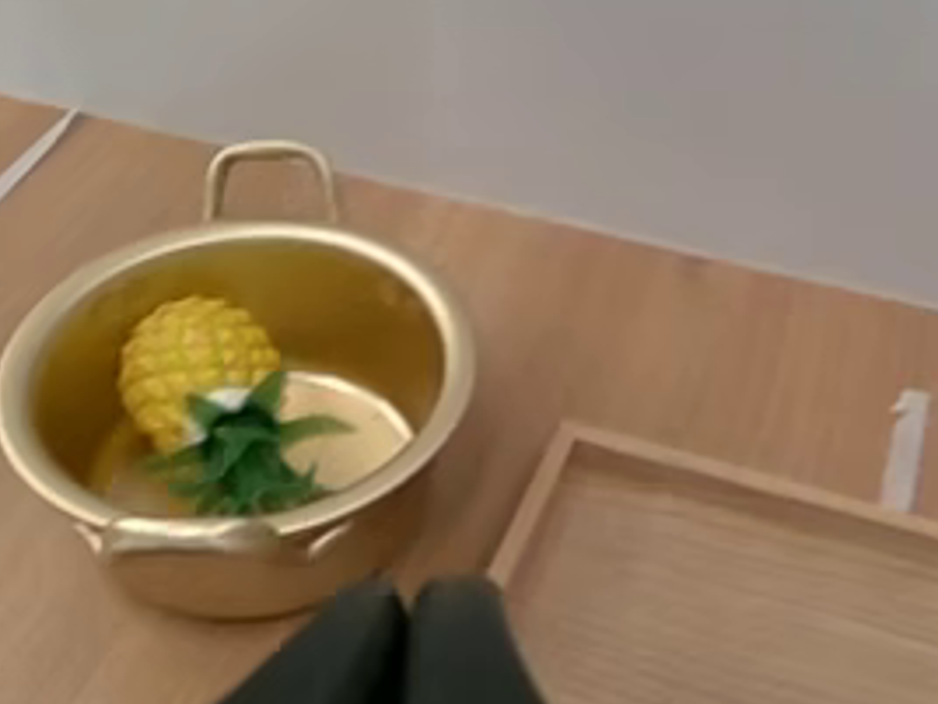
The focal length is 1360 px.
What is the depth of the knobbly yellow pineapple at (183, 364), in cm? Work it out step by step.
Actual size ≈ 5.7 cm
Opposite edges: (128, 410), (247, 312)
Size in pixels = √((247 - 128)² + (410 - 312)²) = 154 px
Distance from the camera = focal length · actual size / size in pixels = 1360 · 5.7 / 154 = 50.3 cm
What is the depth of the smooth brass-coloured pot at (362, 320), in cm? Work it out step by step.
Actual size ≈ 15.3 cm
Opposite edges: (92, 547), (401, 257)
Size in pixels = √((401 - 92)² + (547 - 257)²) = 424 px
Distance from the camera = focal length · actual size / size in pixels = 1360 · 15.3 / 424 = 49.1 cm
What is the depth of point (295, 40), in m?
0.624
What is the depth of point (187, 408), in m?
0.494
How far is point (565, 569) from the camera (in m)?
0.518
